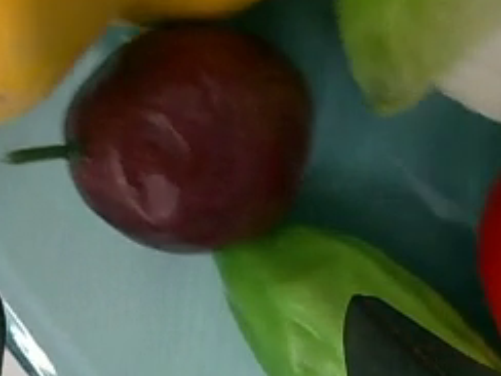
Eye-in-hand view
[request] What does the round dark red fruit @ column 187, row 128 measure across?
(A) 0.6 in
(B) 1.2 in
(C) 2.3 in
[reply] C
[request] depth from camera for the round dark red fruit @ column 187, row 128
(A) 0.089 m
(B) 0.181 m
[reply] B
